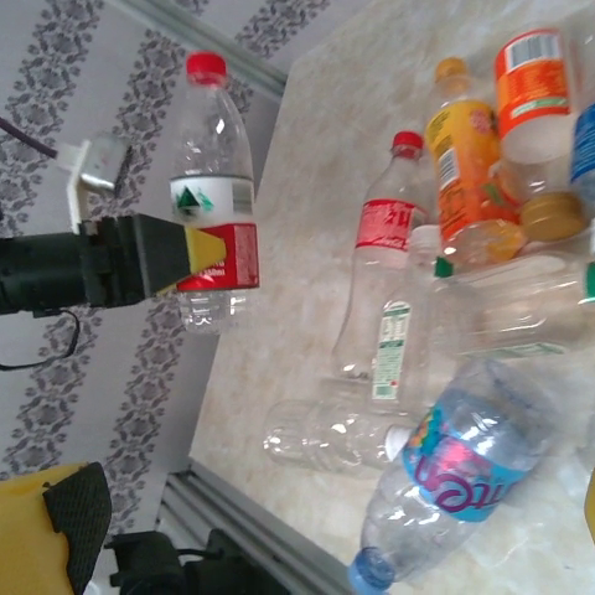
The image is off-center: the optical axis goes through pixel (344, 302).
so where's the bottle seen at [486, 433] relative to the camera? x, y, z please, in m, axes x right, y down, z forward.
(0.082, 0.076, 0.282)
